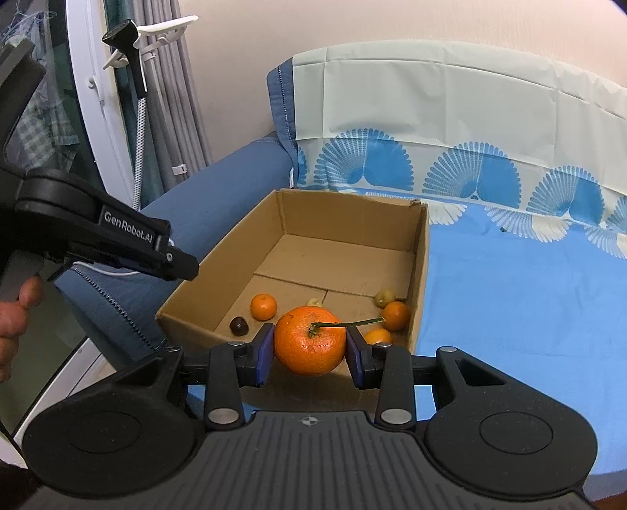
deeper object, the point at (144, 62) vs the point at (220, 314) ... the point at (144, 62)
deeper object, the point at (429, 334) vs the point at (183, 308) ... the point at (429, 334)
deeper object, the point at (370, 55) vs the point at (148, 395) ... the point at (370, 55)
